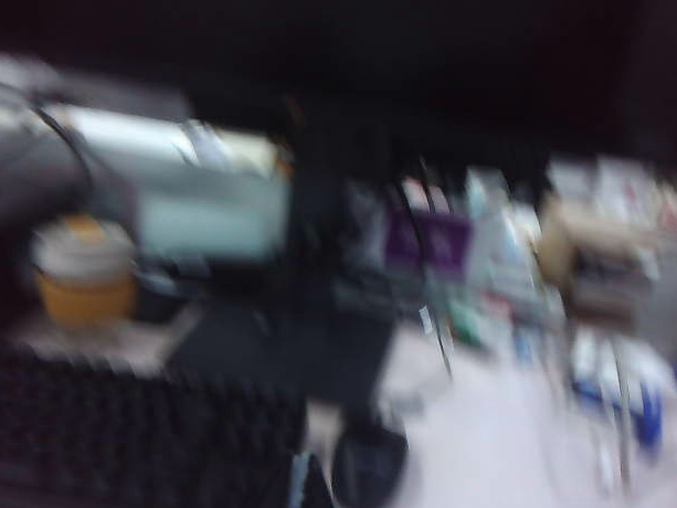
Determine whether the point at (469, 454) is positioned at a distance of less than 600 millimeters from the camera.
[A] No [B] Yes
[B]
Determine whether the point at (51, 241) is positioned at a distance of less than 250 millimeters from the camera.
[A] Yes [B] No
[B]
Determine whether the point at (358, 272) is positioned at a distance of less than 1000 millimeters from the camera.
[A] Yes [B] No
[A]
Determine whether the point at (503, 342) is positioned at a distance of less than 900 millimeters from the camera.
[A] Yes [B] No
[A]
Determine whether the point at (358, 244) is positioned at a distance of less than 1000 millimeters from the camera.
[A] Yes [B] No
[A]
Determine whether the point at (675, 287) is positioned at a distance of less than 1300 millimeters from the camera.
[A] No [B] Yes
[B]
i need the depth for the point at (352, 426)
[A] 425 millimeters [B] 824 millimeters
[A]
